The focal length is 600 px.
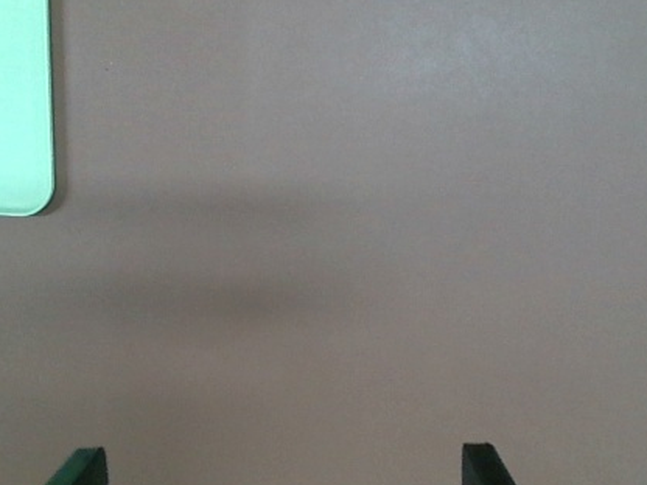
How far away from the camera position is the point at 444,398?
62.1 centimetres

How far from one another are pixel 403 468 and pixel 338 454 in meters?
0.071

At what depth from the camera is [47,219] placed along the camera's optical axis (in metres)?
0.600

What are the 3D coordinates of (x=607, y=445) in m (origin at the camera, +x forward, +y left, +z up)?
(0.624, -0.296, -0.212)

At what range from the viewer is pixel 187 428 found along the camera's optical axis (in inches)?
25.23

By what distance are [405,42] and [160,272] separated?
32.6 centimetres

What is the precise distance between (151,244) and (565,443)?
1.550 ft

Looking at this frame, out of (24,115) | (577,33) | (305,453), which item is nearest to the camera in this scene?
(577,33)

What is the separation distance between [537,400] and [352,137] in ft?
1.076

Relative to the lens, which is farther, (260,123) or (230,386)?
(230,386)

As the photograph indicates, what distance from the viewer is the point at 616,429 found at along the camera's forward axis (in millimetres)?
620

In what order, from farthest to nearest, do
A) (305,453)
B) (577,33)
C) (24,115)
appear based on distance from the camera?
(305,453), (24,115), (577,33)

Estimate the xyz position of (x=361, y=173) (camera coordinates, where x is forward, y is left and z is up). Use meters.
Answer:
(0.577, -0.036, 0.066)

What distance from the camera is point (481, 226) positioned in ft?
1.910

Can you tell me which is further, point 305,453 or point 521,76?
point 305,453

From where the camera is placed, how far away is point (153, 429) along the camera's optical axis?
64.3 centimetres

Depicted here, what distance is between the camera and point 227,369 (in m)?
0.625

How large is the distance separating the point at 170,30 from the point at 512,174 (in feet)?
1.146

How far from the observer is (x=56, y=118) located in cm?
57.9

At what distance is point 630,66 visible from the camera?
545 mm

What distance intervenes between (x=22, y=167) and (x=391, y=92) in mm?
365

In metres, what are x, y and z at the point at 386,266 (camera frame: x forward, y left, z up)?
(0.595, -0.062, -0.024)

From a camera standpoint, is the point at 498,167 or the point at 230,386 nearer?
the point at 498,167
